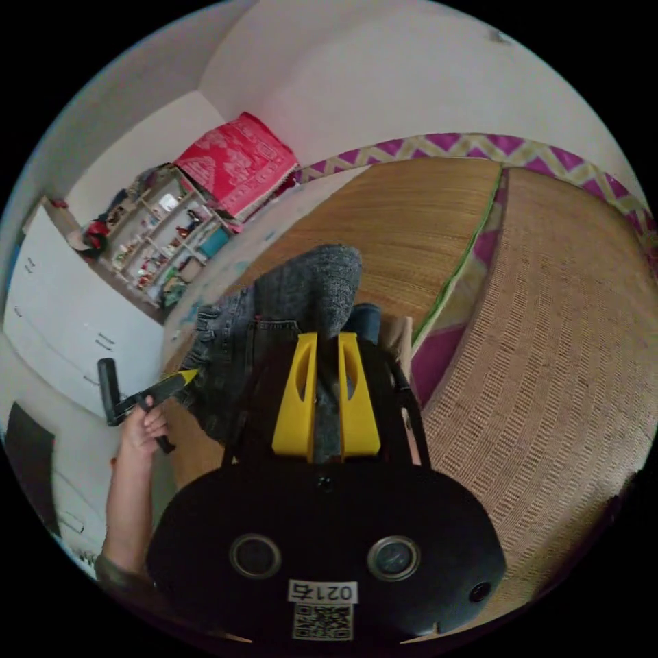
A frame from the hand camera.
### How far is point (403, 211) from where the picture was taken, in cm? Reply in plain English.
From where the picture was taken, point (403, 211) is about 62.1 centimeters away.

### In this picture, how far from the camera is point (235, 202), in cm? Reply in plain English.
Point (235, 202) sits 169.5 centimeters from the camera.

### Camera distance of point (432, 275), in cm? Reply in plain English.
Point (432, 275) has a depth from the camera of 41.1 centimeters.

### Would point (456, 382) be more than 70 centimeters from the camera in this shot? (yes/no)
No.

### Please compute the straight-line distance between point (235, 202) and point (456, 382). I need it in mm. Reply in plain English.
The distance from point (235, 202) to point (456, 382) is 2429 millimeters.

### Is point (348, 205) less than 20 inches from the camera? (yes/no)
No.

